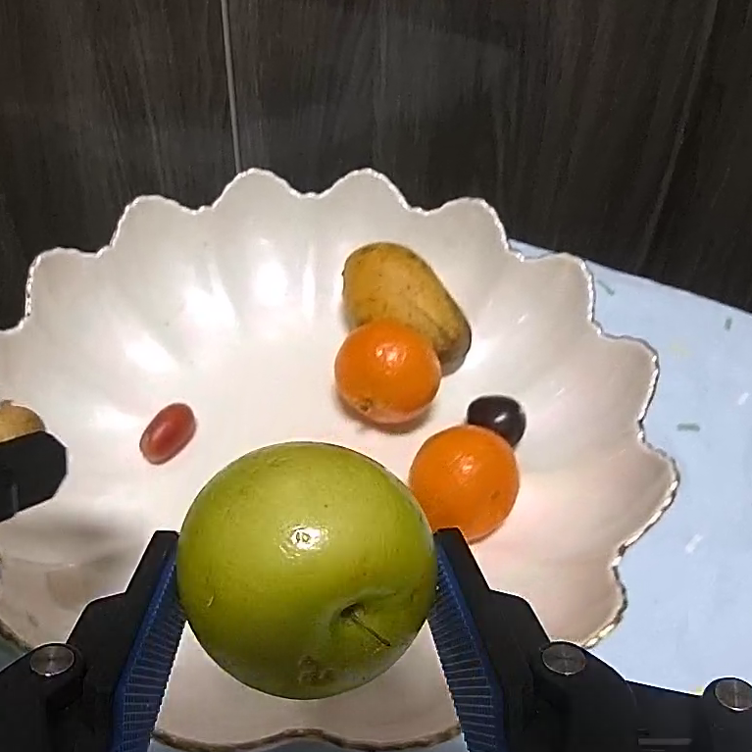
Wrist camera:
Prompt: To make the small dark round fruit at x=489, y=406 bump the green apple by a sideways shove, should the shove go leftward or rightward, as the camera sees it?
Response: Leftward

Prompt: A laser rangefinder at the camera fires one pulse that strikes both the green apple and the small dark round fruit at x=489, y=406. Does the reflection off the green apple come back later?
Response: No

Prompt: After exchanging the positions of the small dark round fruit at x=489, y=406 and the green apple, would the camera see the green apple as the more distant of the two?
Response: Yes

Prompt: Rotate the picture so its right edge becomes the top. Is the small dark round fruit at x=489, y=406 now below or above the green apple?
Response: Above

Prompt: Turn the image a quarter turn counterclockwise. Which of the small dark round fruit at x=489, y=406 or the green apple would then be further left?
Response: The small dark round fruit

